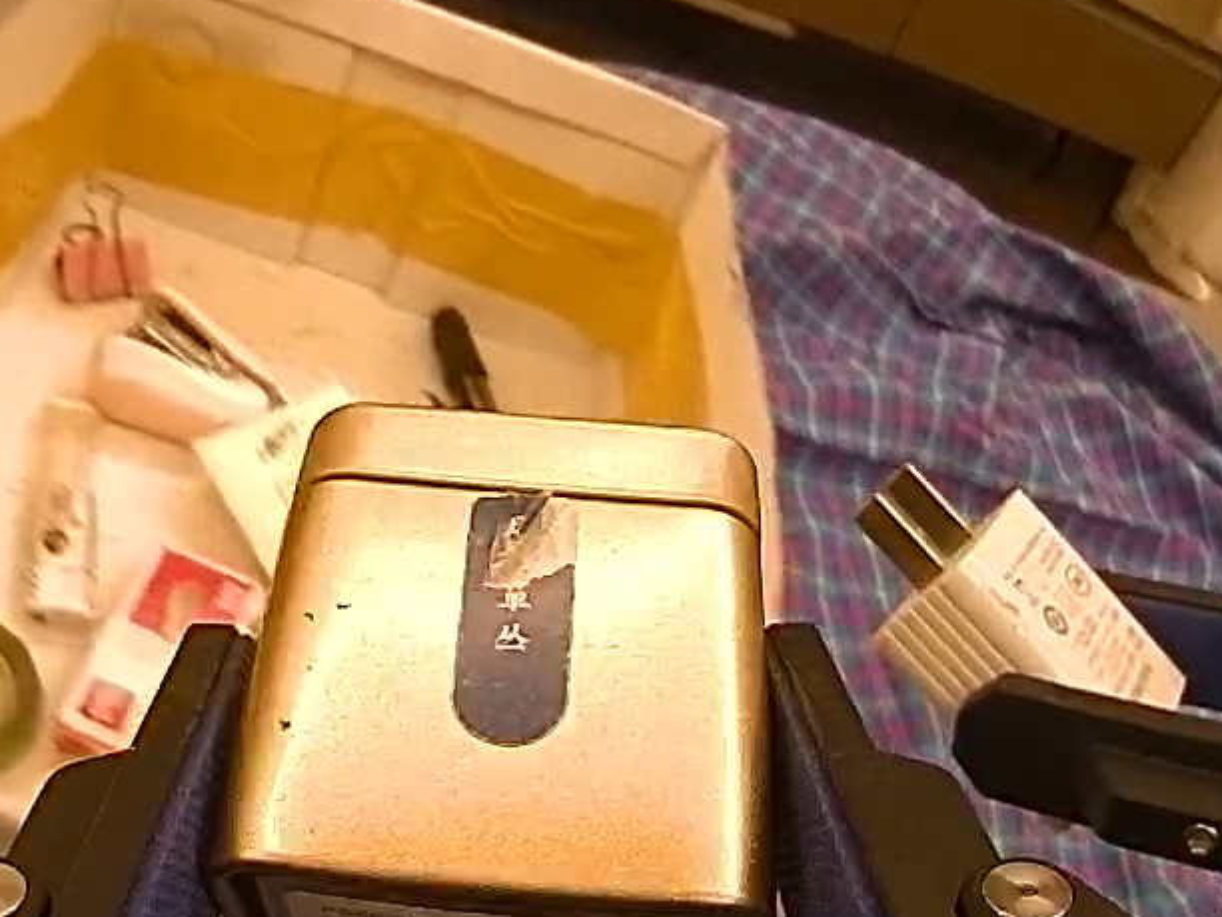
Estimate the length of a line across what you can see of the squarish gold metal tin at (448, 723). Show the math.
Actual span ~ 4.4 cm
Edge pixels: (246, 708), (765, 747)
Span in pixels = sqrt((765 - 246)**2 + (747 - 708)**2) = 520 px
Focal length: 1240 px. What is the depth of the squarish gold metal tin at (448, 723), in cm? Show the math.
Distance from the camera = focal length * actual span / span in pixels = 1240 * 4.4 / 520 = 10.5 cm
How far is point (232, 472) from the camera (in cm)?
36.0
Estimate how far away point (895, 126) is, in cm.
191.8
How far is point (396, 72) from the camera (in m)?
0.419
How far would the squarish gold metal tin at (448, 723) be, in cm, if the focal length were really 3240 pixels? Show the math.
Distance from the camera = focal length * actual span / span in pixels = 3240 * 4.4 / 520 = 27.4 cm
